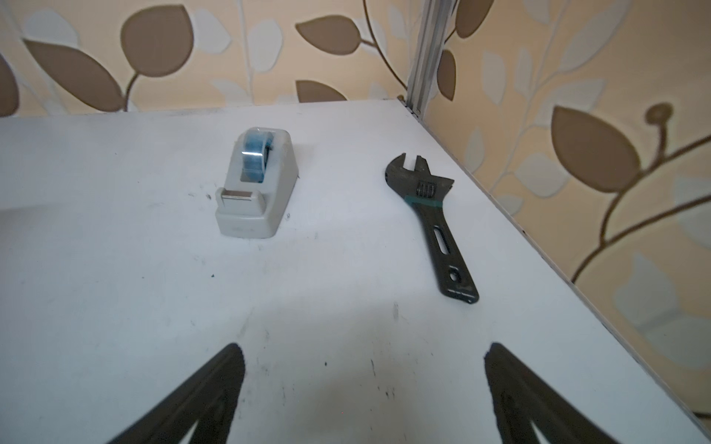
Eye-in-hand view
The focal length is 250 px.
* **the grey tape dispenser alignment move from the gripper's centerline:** Left 11 centimetres / up 0 centimetres
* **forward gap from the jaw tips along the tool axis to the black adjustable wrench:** 19 centimetres
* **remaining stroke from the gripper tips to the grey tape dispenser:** 18 centimetres
